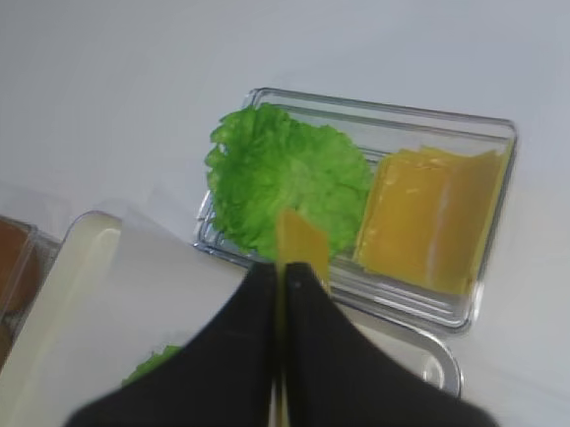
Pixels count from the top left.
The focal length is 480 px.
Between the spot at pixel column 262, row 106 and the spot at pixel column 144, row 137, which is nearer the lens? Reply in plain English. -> The spot at pixel column 262, row 106 is closest.
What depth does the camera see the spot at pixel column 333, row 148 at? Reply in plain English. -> 371 millimeters from the camera.
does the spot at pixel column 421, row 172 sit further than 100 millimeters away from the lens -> Yes.
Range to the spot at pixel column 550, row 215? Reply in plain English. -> Roughly 331 millimeters from the viewpoint.
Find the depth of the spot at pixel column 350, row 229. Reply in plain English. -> About 351 millimeters from the camera.
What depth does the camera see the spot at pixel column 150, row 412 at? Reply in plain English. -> I'd estimate 55 millimeters.
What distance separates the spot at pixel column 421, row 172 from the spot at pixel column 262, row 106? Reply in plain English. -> approx 128 millimeters
